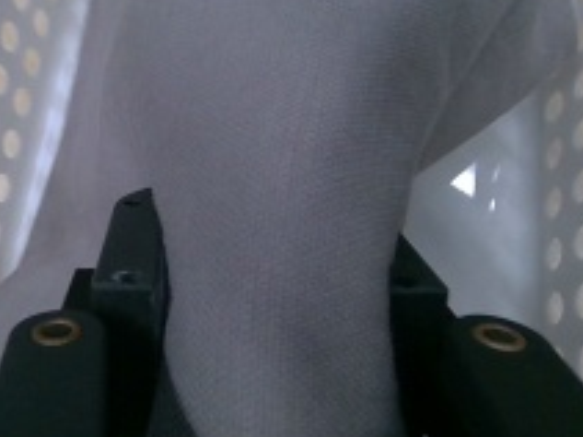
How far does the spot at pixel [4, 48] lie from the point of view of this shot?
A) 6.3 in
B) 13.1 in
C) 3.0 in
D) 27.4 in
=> A) 6.3 in
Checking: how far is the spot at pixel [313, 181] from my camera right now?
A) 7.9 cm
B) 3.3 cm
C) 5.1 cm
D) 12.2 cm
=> A) 7.9 cm
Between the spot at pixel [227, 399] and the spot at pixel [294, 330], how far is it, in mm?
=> 11 mm
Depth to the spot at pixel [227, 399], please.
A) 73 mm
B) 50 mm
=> A) 73 mm
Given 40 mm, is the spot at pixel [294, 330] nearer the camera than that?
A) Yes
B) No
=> B) No
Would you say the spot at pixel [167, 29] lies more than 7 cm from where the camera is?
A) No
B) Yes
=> B) Yes
